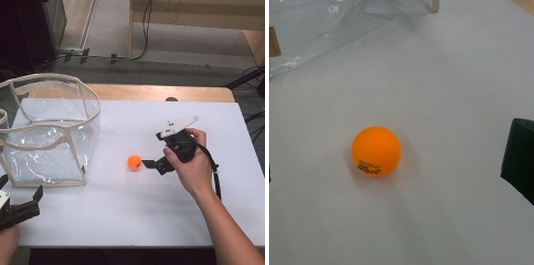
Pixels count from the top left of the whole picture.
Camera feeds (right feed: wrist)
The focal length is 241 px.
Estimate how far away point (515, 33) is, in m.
0.28
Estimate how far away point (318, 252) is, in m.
0.18
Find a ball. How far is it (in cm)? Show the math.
Position in the image: (375, 151)
Opposite edges: (351, 151), (401, 151)
Apparent size = 401 - 351 = 50 px
Real size: about 3.8 cm
Distance from the camera = focal length * real size / apparent size = 241 * 3.8 / 50 = 18.3 cm
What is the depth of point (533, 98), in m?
0.24
